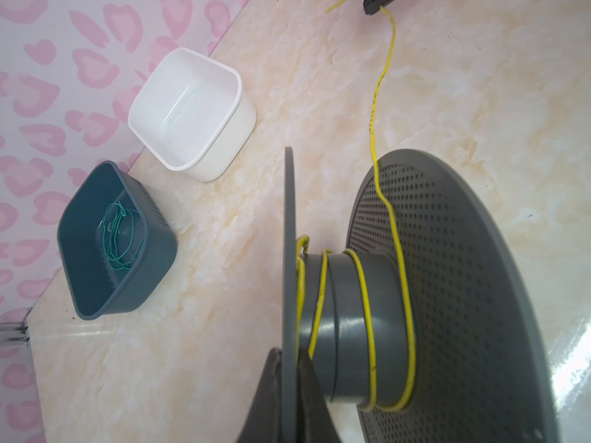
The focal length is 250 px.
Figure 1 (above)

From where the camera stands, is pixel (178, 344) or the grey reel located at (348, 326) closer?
the grey reel located at (348, 326)

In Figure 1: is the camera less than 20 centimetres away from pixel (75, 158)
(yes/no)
no

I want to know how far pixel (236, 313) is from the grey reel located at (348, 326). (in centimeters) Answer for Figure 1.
23.1 centimetres

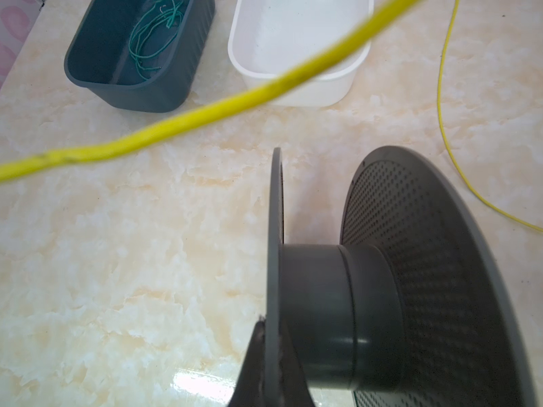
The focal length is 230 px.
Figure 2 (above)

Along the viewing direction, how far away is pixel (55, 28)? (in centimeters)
43.2 centimetres

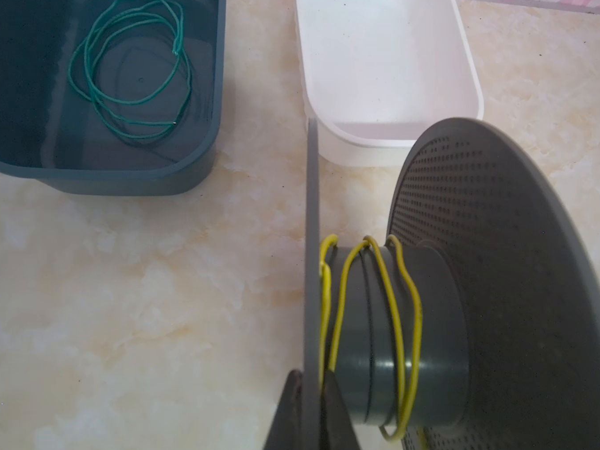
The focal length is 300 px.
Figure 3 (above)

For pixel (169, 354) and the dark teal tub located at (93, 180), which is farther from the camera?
pixel (169, 354)

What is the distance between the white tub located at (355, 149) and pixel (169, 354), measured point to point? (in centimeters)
21.2 centimetres

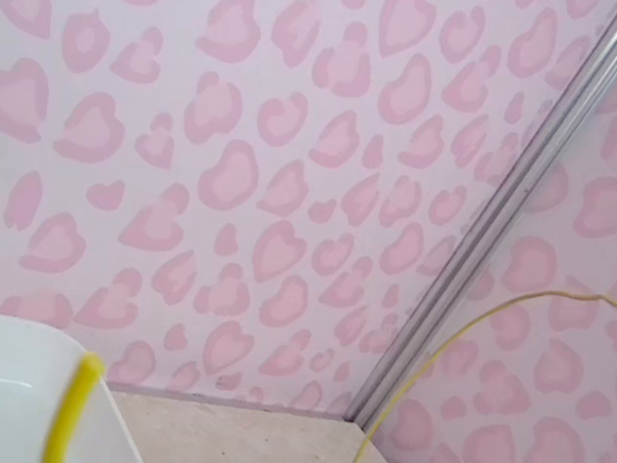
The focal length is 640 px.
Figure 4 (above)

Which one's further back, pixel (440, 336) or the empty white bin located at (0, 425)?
pixel (440, 336)

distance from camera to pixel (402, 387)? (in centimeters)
97.1 centimetres

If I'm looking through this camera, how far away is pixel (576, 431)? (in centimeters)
81.9 centimetres

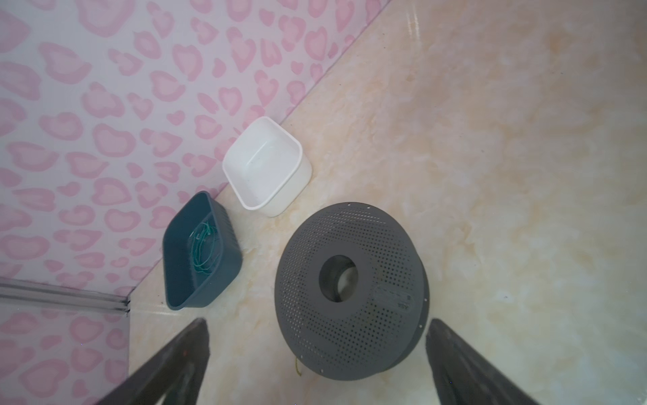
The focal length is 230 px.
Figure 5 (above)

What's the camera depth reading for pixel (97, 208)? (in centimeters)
54.0 centimetres

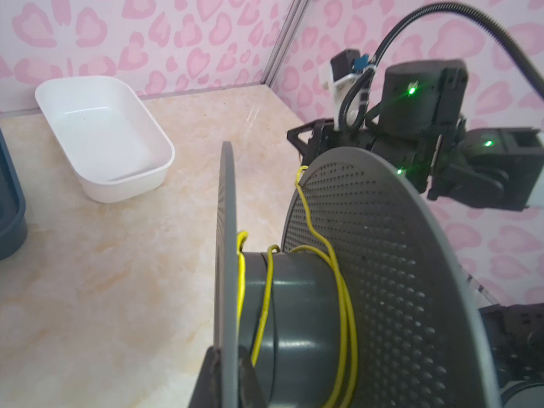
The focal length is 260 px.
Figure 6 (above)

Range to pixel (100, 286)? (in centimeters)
31.7 centimetres

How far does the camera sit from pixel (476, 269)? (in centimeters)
73.4 centimetres

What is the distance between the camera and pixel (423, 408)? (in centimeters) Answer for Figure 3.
11.5 centimetres

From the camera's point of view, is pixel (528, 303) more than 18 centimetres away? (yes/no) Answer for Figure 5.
yes

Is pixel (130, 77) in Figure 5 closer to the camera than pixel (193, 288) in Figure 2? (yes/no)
no

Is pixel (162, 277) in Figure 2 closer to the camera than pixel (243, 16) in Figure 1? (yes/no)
yes

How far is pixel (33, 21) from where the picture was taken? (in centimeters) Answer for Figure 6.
36.7 centimetres

